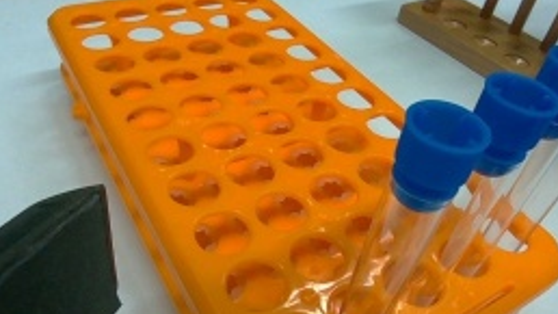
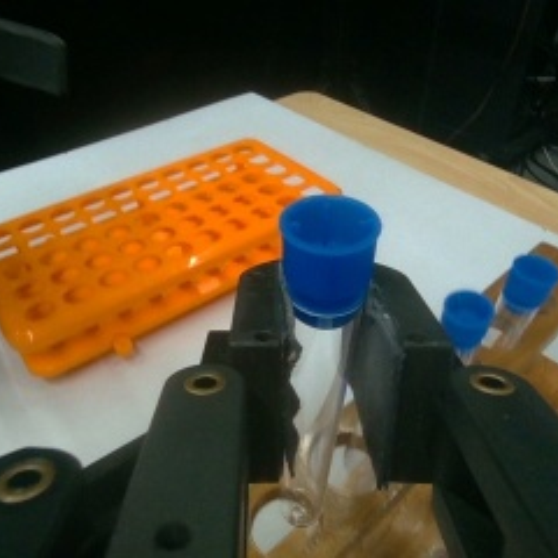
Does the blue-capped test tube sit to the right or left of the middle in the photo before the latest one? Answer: Right.
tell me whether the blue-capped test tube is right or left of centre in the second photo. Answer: Right.
